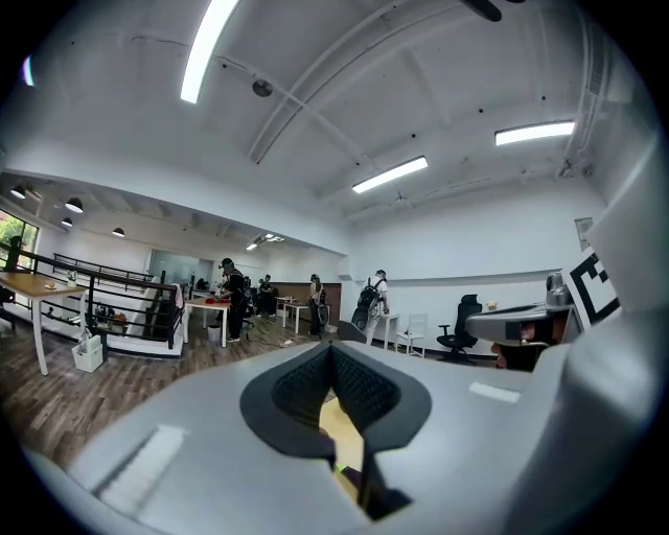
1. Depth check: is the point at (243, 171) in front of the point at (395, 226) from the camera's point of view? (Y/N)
Y
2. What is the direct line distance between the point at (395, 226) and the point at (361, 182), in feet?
Best guess: 5.4 ft.
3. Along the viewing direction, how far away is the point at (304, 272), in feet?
Approximately 19.3 ft.
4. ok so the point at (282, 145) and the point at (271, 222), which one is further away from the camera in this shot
Probably the point at (271, 222).
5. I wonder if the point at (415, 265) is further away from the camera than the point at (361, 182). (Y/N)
Y
